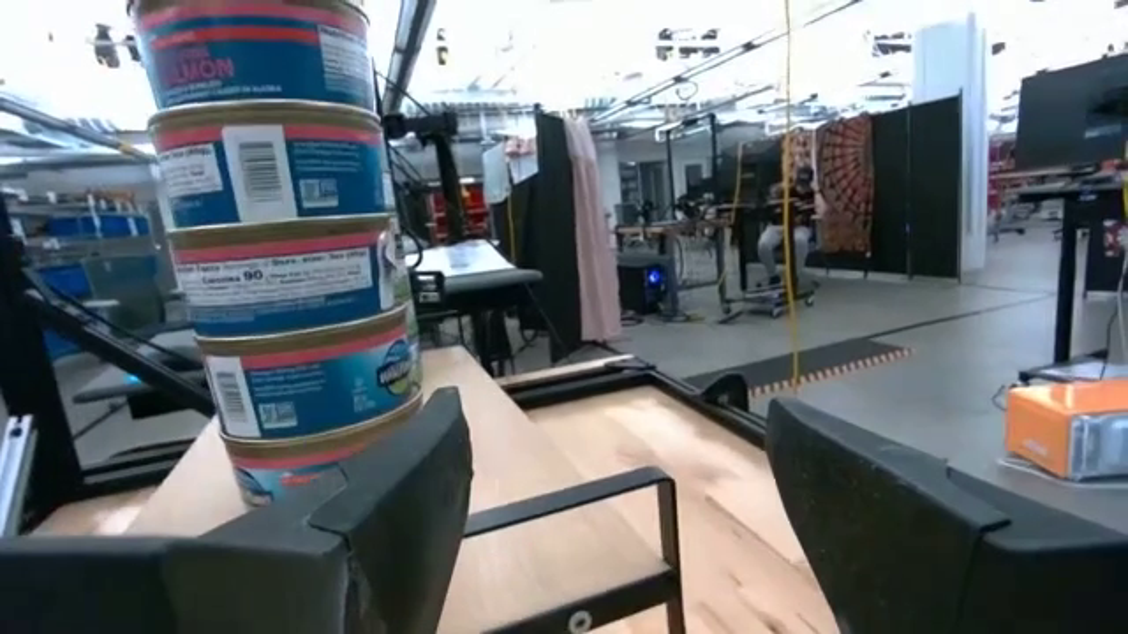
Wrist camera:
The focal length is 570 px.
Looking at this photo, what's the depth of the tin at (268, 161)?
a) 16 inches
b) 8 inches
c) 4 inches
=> b) 8 inches
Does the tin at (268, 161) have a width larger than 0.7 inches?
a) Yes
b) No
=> a) Yes
